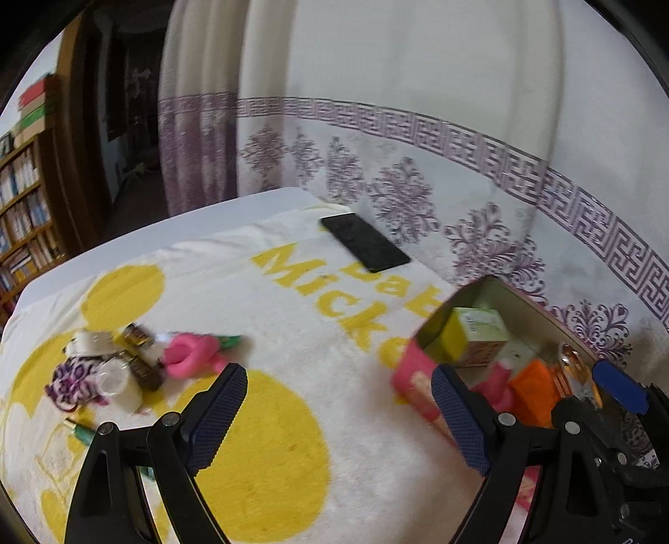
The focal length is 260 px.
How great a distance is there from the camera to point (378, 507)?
0.454 feet

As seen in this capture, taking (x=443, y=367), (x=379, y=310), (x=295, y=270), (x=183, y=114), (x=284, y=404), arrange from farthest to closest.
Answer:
(x=183, y=114) > (x=295, y=270) > (x=379, y=310) > (x=284, y=404) > (x=443, y=367)

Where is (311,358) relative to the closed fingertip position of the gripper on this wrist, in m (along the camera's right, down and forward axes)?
(-0.026, 0.027, 0.108)

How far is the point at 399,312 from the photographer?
0.965 feet

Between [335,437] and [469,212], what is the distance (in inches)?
11.39

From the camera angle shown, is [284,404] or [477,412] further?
[284,404]

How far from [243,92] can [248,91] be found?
0.01 metres

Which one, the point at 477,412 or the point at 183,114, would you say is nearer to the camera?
the point at 477,412

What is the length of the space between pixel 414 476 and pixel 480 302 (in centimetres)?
22.8

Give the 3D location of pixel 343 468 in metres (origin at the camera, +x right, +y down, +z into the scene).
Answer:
(0.004, 0.132, 0.162)

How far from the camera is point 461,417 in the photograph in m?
0.08

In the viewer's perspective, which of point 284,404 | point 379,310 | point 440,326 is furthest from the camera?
point 379,310

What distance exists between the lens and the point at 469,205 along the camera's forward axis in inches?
10.86

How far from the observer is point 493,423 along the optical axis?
0.07 m

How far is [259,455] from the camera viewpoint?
0.16 meters

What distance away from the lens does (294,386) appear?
0.21 meters

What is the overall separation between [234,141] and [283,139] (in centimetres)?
12.7

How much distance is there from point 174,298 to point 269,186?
0.46 metres

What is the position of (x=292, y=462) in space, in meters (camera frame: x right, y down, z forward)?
(-0.035, 0.128, 0.163)

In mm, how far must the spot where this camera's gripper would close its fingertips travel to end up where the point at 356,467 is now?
103

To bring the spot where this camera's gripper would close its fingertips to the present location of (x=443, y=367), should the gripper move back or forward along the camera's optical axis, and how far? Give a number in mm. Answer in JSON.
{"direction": "back", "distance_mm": 25}

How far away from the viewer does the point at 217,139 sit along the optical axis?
0.52m

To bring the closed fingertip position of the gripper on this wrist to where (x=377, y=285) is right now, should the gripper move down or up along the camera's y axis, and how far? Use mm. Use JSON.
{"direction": "up", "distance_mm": 46}

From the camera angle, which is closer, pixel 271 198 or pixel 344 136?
pixel 344 136

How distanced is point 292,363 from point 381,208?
295 millimetres

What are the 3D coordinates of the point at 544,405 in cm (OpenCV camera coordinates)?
(16.9, 9.1, 14.5)

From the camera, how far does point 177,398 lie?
18.7cm
